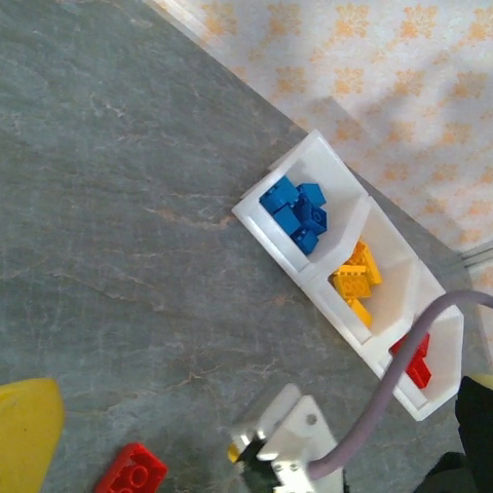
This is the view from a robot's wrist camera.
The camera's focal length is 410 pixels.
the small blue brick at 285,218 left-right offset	Right: 3 cm
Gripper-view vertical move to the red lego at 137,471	Down
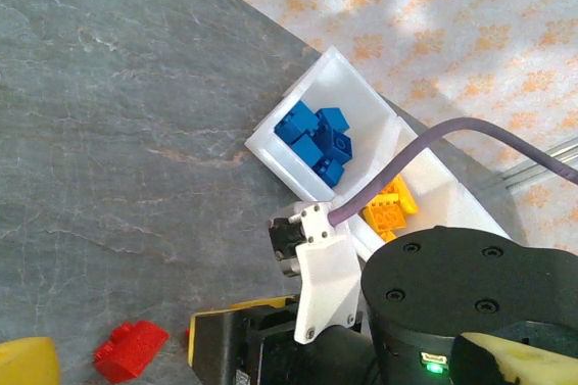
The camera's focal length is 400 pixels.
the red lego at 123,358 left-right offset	Left: 8 cm
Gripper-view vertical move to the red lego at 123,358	Down
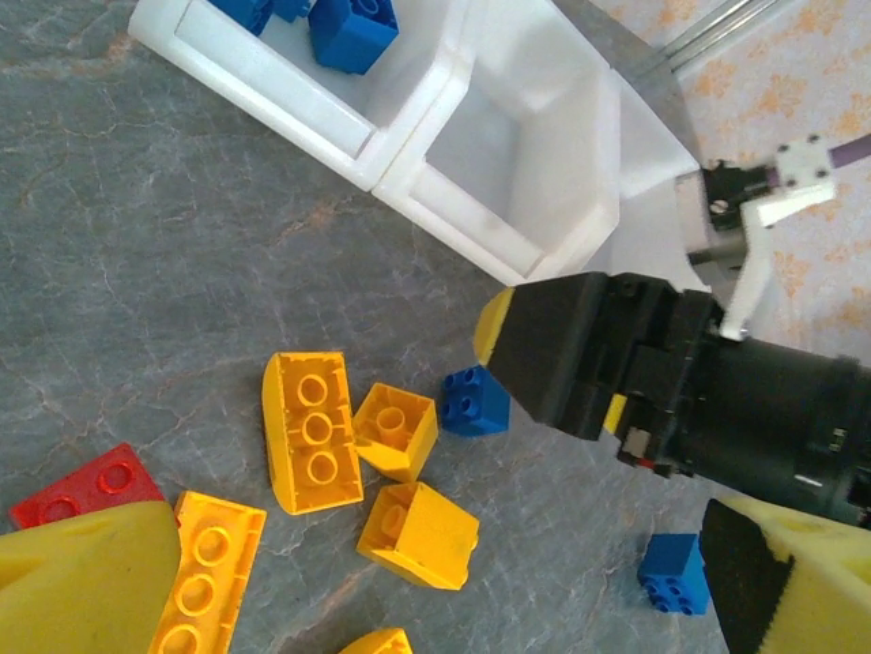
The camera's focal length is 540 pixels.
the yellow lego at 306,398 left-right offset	Left: 5 cm
